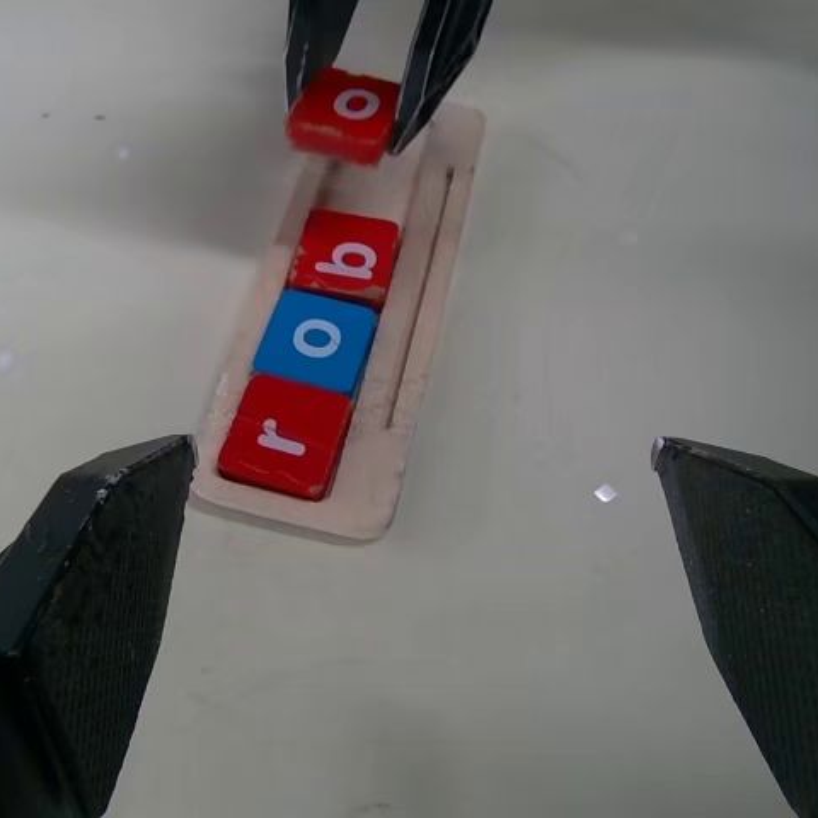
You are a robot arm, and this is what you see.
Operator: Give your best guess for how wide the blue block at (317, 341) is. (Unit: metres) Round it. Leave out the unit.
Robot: 0.03
